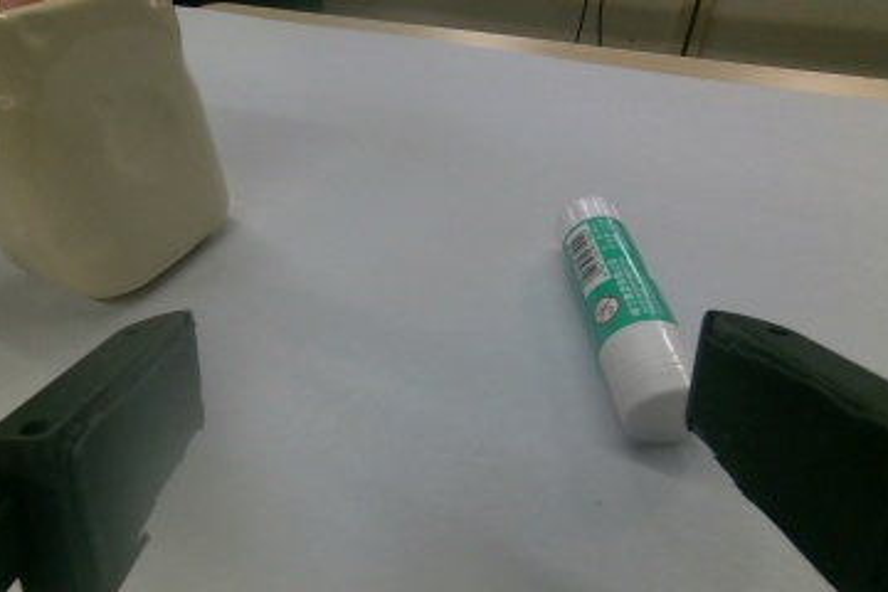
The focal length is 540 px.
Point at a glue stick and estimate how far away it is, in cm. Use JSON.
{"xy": [642, 358], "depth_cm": 14.9}
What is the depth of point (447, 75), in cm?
38.0
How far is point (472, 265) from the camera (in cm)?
22.2
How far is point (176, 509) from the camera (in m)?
0.15
